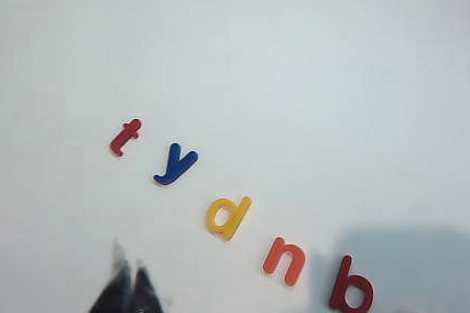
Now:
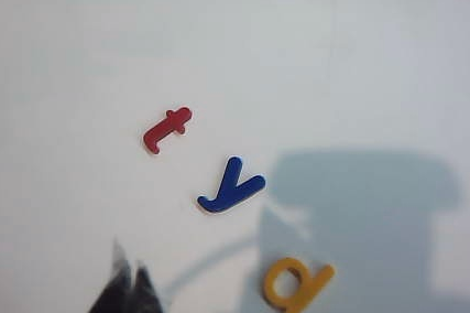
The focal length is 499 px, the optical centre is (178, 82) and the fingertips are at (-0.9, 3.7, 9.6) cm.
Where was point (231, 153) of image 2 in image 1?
[171, 141]
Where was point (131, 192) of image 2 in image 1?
[107, 186]
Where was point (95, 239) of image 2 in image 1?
[87, 233]
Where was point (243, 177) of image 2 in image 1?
[182, 155]
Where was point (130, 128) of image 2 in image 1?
[99, 143]
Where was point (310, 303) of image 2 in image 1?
[239, 224]
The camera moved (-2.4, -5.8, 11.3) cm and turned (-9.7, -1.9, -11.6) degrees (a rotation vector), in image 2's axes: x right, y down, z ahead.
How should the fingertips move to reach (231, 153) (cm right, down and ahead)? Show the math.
In image 1: (171, 141)
Lens distortion: small
With the camera's turn undone = (171, 141) rotated by (9.7, 1.9, 11.6) degrees = (184, 56)
Parallax in y = 56 − 153 = -97 px
Pixels from centre = 56 − 82 = -26 px
Depth = (focal length × move down − pixels from centre × move ahead) / parallax = (499 × (-5.8) − (-26) × 11.3) / (-97) = (-2894.2 − (-293.8)) / (-97) = -2600.4 / (-97) = 26.8 cm
Right of the camera = (x − centre x) × depth / focal length = (231 − 178) × 26.8 / 499 = 2.8 cm
Down from the camera = (y − centre y) × depth / focal length = (153 − 82) × 26.8 / 499 = 3.8 cm
From the fingertips = (right, down, depth) − fingertips = (2.8, 3.8, 26.8) − (-0.9, 3.7, 9.6) = (3.7, 0.1, 17.2) cm
Would the fingertips close on that exact spot? no
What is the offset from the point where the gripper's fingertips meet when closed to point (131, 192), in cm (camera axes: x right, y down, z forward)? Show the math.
In image 1: (107, 186)
Lens distortion: small
With the camera's turn undone = (107, 186) rotated by (9.7, 1.9, 11.6) degrees = (114, 86)
Parallax in y = 86 − 192 = -106 px
Pixels from centre = 86 − 82 = 4 px
Depth = (focal length × move down − pixels from centre × move ahead) / parallax = (499 × (-5.8) − 4 × 11.3) / (-106) = (-2894.2 − 45.2) / (-106) = -2939.4 / (-106) = 27.7 cm
Right of the camera = (x − centre x) × depth / focal length = (131 − 178) × 27.7 / 499 = -2.6 cm
Down from the camera = (y − centre y) × depth / focal length = (192 − 82) × 27.7 / 499 = 6.1 cm
From the fingertips = (right, down, depth) − fingertips = (-2.6, 6.1, 27.7) − (-0.9, 3.7, 9.6) = (-1.7, 2.4, 18.1) cm
Would the fingertips close on that exact spot? no
